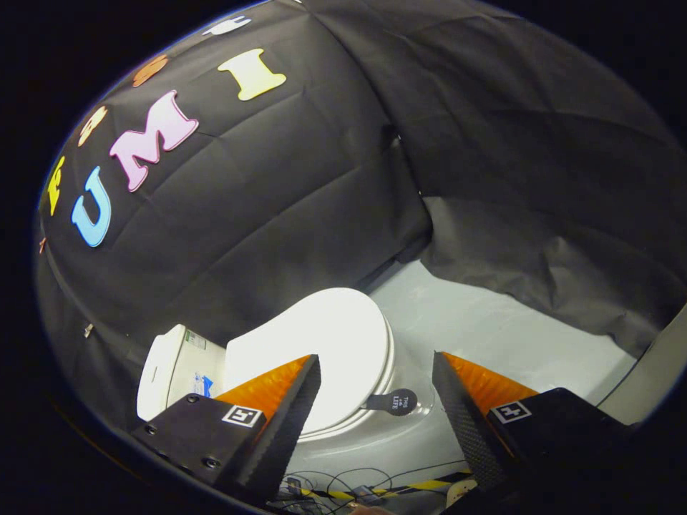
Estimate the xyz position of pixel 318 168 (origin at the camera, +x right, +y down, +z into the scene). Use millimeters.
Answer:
(-90, -330, 710)

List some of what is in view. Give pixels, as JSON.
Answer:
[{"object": "loose cables", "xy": [335, 483]}, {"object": "cistern", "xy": [174, 368]}, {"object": "toilet", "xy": [343, 429]}]

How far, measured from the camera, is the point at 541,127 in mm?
283

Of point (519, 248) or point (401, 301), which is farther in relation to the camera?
point (401, 301)

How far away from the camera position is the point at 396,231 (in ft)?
3.066

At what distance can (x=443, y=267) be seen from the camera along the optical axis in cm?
89.8

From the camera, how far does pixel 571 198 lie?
0.332 meters

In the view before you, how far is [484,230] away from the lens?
0.691 m

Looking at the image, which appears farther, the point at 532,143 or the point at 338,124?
the point at 338,124

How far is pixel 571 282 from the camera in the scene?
0.414m

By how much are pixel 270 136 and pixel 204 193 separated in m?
0.296

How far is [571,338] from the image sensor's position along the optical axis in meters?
0.376

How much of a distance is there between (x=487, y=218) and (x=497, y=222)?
0.037 meters

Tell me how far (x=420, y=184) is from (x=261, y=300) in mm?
824

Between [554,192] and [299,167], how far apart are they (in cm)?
73.2

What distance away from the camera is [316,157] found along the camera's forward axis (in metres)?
0.690

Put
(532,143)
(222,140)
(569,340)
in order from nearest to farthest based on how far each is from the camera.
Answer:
(532,143)
(569,340)
(222,140)

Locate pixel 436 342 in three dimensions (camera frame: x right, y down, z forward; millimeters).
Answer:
(285, 310, 650)
